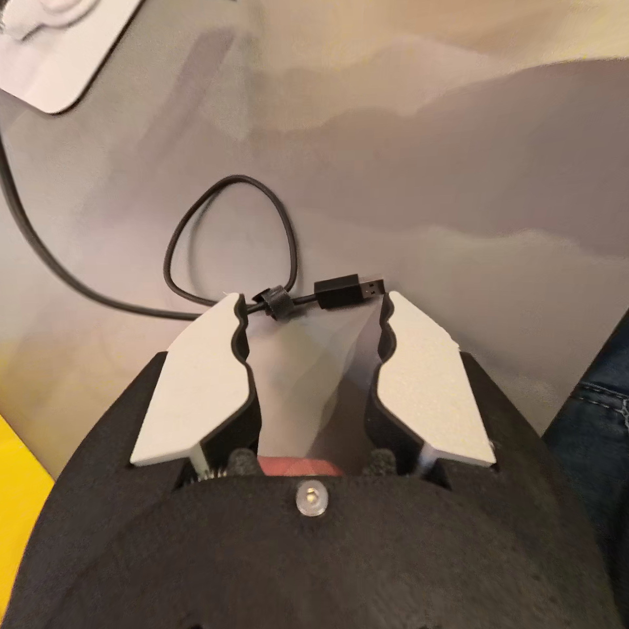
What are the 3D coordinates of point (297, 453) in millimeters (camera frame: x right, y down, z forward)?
(-9, 77, 146)

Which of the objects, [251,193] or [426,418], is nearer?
[426,418]

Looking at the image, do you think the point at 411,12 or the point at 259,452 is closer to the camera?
the point at 259,452

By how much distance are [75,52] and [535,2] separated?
0.35 m

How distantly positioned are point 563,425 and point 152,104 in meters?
0.36

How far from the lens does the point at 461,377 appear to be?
0.08 meters

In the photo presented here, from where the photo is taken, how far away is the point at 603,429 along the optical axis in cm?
13.9

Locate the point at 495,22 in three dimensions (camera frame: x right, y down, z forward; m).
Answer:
(0.108, -0.175, 0.158)

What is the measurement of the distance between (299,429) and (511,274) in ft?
0.46

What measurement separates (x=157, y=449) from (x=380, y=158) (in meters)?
0.18

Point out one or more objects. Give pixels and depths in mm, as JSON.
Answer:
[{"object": "table", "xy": [408, 170], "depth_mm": 157}, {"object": "USB plug", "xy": [350, 294], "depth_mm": 143}, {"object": "strap", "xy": [276, 303], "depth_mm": 144}]

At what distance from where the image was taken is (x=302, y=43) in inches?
7.36

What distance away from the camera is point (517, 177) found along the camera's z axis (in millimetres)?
142

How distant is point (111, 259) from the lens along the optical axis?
195mm

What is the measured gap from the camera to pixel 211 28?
0.682 feet

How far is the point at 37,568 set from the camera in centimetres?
4.4

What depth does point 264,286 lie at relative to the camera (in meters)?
0.17

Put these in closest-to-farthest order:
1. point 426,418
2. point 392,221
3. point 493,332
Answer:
point 426,418 < point 493,332 < point 392,221
